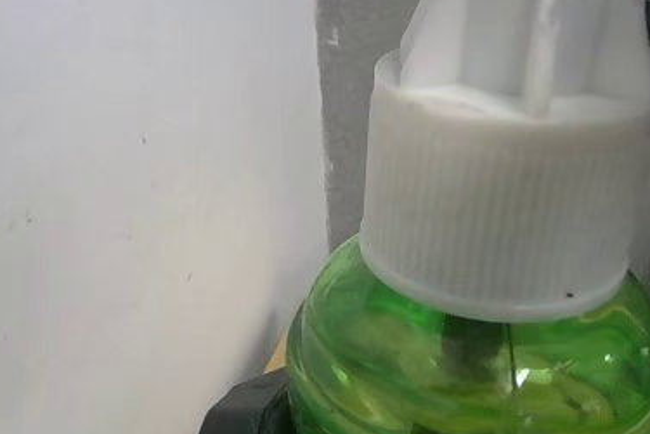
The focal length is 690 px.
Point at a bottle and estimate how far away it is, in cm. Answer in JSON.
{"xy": [479, 374], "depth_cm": 6.5}
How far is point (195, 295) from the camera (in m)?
0.413
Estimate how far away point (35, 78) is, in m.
0.255
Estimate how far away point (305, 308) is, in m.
0.077
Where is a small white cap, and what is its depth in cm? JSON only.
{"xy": [510, 157], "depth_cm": 5.7}
